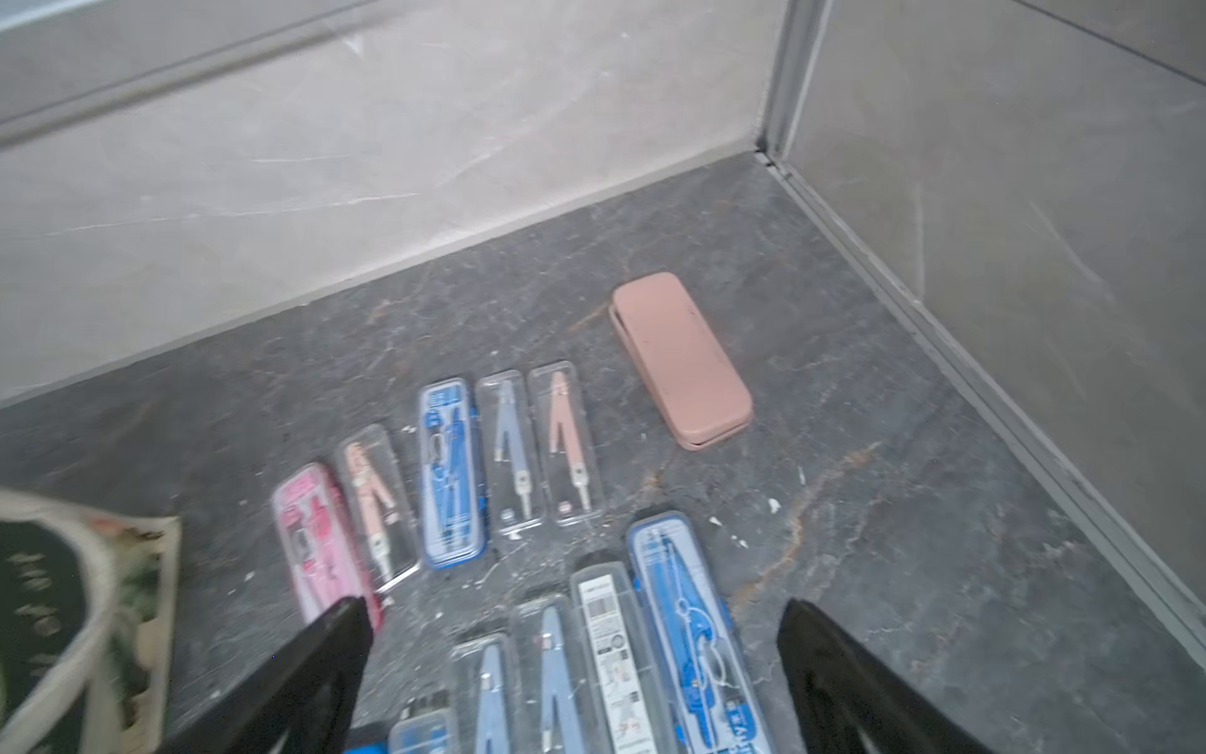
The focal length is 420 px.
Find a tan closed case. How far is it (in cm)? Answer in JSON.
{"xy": [683, 359], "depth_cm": 38.2}
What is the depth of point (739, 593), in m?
0.309
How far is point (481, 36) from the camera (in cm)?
40.4
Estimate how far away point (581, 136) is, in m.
0.500
